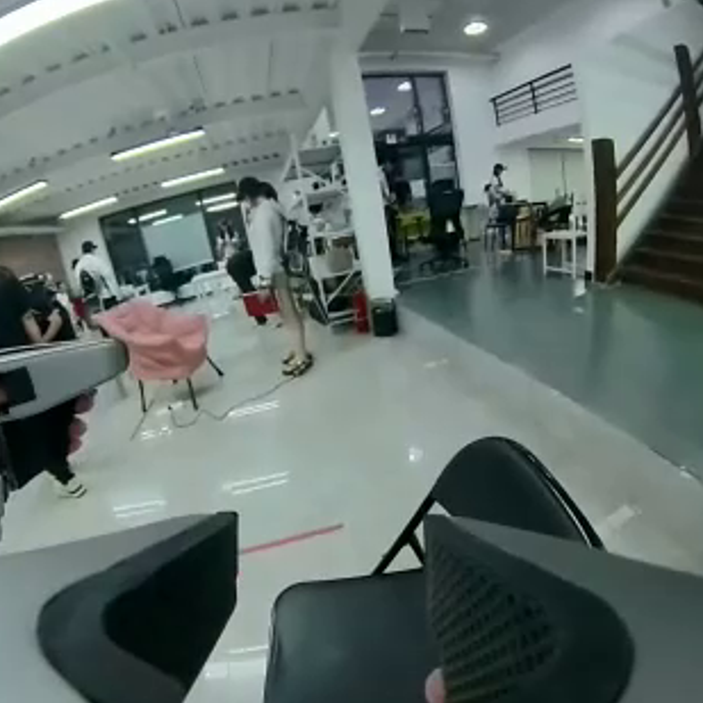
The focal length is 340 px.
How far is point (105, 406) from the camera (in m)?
2.889
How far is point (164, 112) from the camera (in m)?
3.224
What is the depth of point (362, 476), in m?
1.569
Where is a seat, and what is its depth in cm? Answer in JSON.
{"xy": [167, 342], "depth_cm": 239.8}
